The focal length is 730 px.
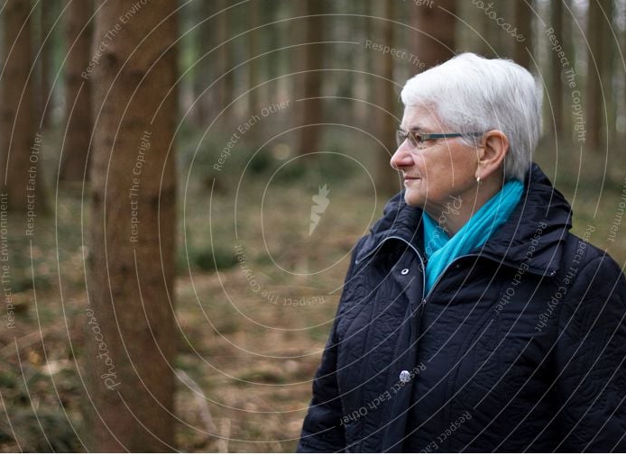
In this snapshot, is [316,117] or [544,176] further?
[316,117]

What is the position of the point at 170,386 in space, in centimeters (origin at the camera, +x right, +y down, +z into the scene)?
(-67, 76, 346)

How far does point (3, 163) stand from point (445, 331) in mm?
8894

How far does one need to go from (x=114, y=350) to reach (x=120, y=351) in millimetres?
28

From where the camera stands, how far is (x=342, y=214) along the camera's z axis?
11.4 meters

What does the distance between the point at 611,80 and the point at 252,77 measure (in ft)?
38.8

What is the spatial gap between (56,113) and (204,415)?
2243cm

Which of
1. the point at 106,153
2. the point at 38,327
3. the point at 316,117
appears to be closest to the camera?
the point at 106,153

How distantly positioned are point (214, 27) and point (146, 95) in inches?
807

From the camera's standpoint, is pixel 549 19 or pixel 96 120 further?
pixel 549 19

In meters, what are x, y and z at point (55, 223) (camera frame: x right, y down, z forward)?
(-3.25, -0.05, 9.24)

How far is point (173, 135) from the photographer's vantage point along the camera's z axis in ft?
10.8

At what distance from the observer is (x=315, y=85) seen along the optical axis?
1500 cm

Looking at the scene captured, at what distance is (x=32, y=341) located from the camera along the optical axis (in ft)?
17.2

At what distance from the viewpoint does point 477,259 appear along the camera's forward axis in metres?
2.17

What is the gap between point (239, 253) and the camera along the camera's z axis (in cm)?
851

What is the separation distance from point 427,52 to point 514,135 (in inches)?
167

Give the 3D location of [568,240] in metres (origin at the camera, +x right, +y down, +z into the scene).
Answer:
(0.75, 0.04, 2.14)

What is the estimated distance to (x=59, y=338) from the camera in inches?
210

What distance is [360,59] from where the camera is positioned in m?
28.5

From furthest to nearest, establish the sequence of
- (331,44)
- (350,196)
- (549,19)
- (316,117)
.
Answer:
(331,44) > (549,19) > (316,117) > (350,196)

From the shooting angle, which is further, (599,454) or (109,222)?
(109,222)

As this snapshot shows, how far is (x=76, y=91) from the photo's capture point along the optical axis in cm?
1085
